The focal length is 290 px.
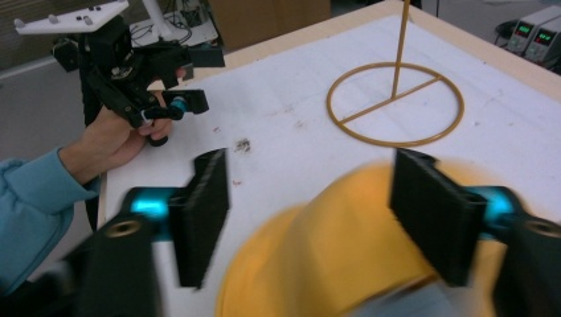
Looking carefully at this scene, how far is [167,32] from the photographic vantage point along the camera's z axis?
159.4cm

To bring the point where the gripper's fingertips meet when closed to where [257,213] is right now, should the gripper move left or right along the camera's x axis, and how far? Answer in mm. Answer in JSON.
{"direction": "left", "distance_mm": 31}

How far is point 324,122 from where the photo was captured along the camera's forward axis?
349mm

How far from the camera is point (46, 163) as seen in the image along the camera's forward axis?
319 millimetres

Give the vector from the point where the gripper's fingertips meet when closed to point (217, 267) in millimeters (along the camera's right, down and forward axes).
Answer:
(-64, 87, 140)

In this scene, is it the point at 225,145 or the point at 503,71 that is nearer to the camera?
the point at 225,145

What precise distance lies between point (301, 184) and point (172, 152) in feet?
0.559

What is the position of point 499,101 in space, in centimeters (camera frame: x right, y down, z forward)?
(25.1, -6.6, 32.6)

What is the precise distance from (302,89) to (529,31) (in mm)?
1478

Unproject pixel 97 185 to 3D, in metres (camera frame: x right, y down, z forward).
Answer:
(-0.225, 0.033, 0.352)

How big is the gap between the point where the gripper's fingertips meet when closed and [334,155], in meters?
0.207

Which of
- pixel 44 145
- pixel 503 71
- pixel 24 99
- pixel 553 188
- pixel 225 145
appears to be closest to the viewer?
pixel 553 188

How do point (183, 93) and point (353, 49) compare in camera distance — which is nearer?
point (183, 93)

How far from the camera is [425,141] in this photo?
301 millimetres

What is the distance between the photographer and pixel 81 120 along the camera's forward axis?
1.719 metres

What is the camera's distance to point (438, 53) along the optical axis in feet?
1.318

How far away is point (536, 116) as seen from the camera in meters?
0.302

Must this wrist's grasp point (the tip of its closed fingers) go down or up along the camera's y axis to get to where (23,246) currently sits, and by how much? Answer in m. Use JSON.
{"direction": "down", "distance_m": 0.087}

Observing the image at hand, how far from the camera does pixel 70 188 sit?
1.078 feet

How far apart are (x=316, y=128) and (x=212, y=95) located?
0.173 m

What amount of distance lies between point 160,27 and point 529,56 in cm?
183.5

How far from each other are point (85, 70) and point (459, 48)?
0.467 metres

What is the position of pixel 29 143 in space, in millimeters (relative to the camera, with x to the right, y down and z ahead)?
(-1447, -91, 1648)

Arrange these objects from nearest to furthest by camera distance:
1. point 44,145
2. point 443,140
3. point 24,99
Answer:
1. point 443,140
2. point 44,145
3. point 24,99

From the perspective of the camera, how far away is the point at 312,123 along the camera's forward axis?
1.153 ft

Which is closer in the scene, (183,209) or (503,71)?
(183,209)

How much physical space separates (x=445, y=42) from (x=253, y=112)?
0.299 meters
